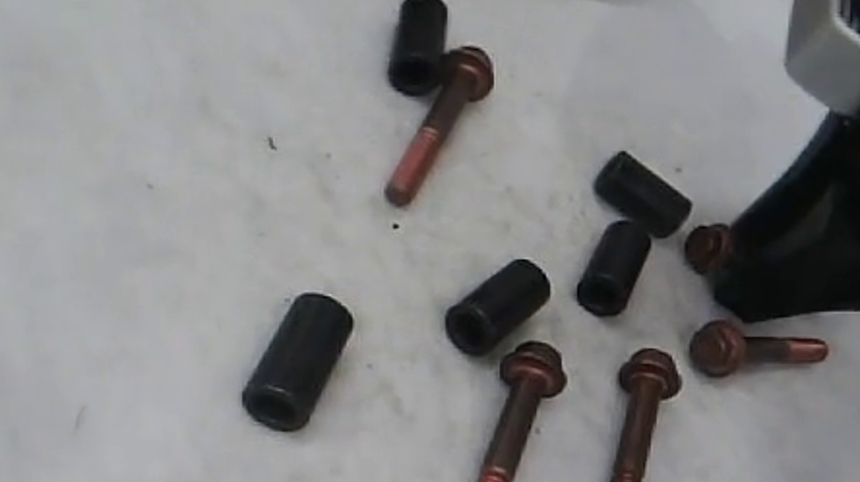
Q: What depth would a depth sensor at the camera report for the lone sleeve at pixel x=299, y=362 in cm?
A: 23.4cm
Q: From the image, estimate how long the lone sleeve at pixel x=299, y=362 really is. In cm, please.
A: 3.7cm
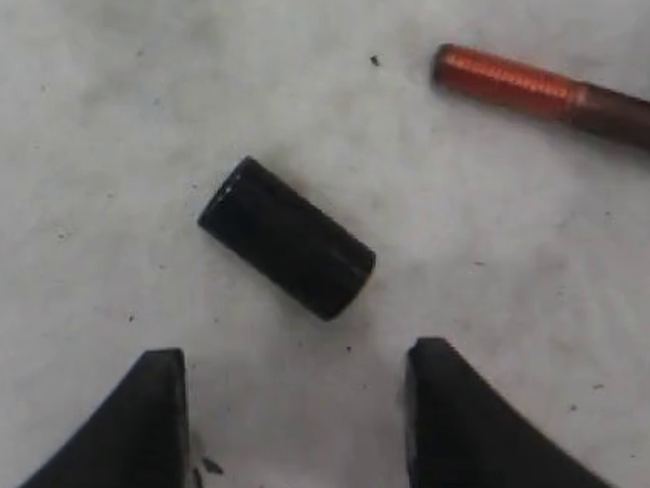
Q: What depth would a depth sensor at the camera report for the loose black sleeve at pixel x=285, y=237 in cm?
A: 14.5cm
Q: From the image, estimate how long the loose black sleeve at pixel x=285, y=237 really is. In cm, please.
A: 3.4cm
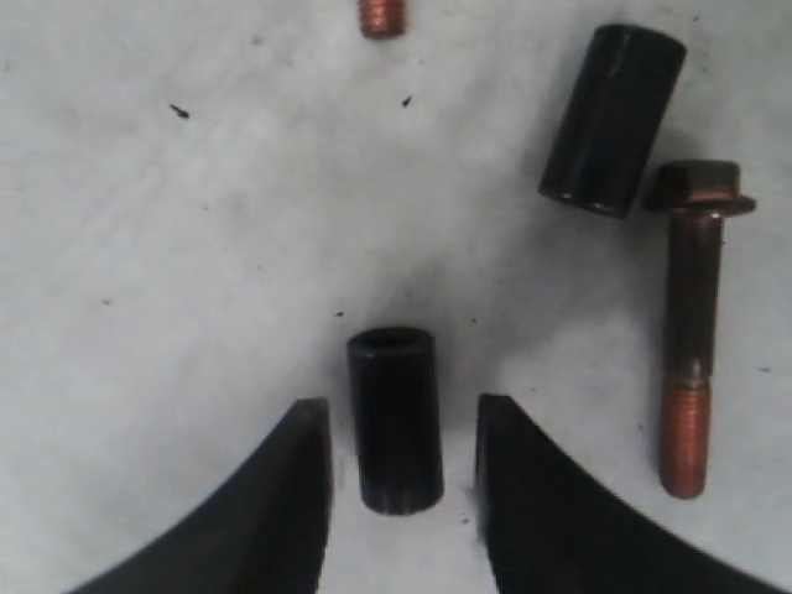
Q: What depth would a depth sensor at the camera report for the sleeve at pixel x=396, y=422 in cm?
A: 12.2cm
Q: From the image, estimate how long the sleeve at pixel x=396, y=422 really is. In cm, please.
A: 3.9cm
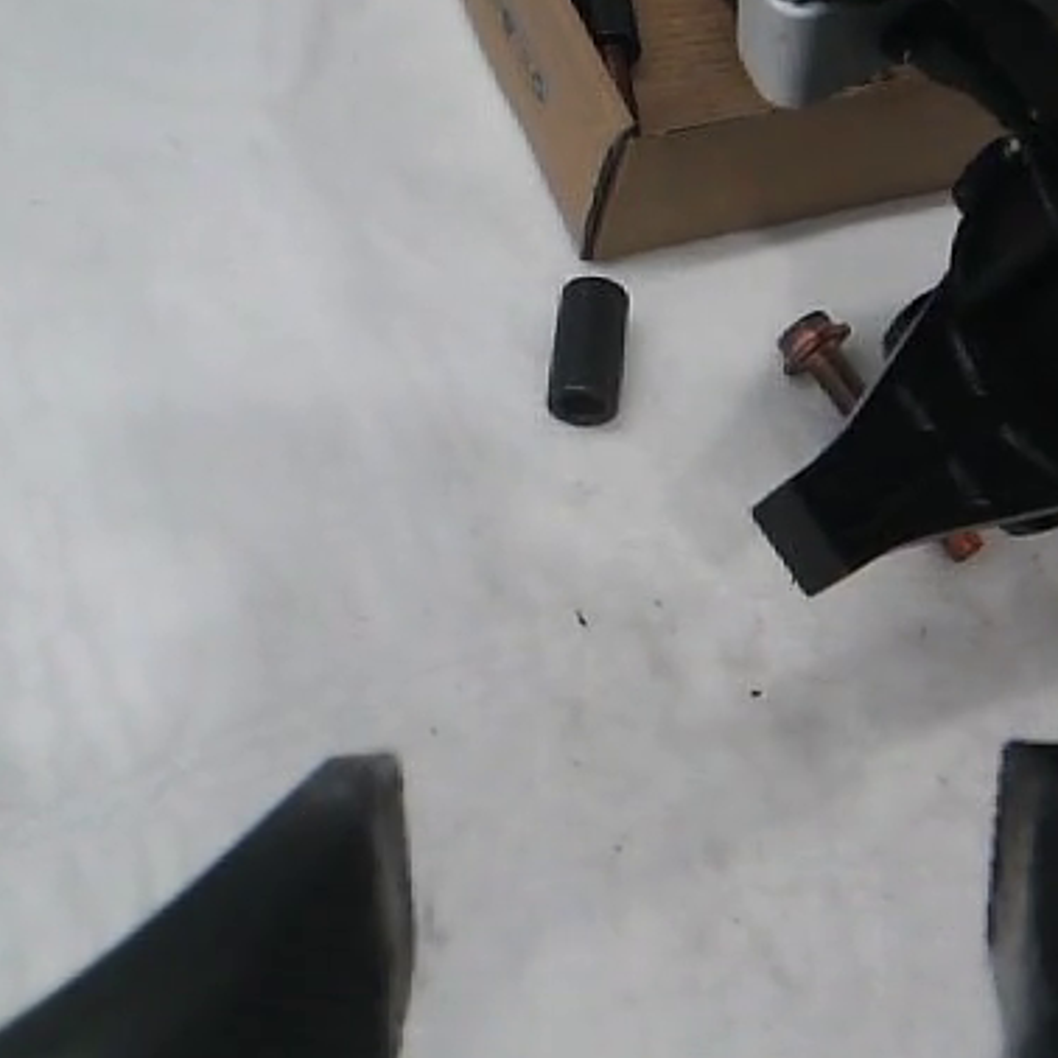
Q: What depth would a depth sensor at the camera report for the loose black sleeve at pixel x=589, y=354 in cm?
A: 33.4cm
